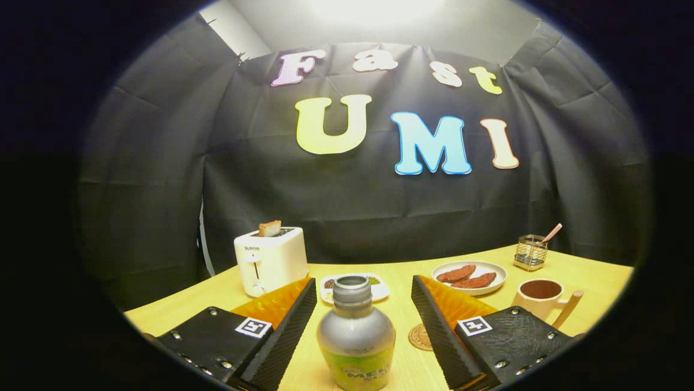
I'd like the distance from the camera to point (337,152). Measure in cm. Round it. approximately 65 centimetres
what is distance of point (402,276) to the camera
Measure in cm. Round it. approximately 43 centimetres
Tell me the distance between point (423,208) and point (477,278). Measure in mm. approximately 349 millimetres
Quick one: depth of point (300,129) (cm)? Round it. approximately 67 centimetres
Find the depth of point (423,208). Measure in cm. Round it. approximately 63 centimetres
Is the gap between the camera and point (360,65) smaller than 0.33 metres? nope
